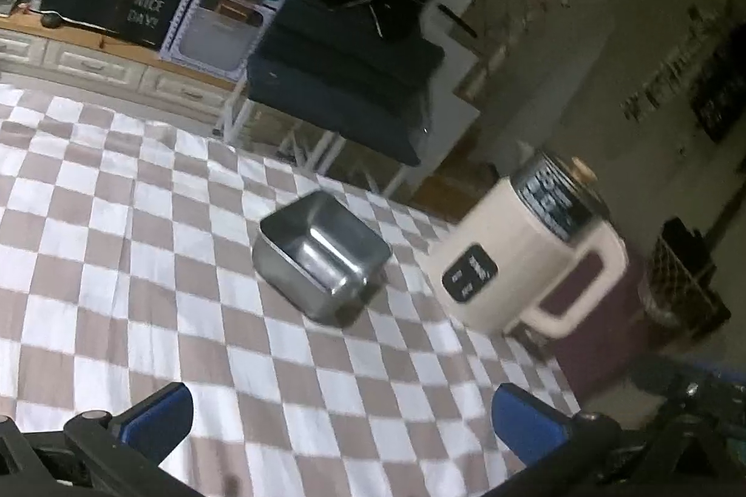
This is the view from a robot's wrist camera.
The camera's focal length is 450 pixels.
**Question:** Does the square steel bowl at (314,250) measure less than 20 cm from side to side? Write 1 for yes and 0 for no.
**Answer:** 1

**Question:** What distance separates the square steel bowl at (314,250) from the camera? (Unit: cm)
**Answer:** 46.5 cm.

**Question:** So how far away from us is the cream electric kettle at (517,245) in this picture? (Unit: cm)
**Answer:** 47.4 cm.

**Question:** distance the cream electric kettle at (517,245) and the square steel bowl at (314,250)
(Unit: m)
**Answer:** 0.221 m.

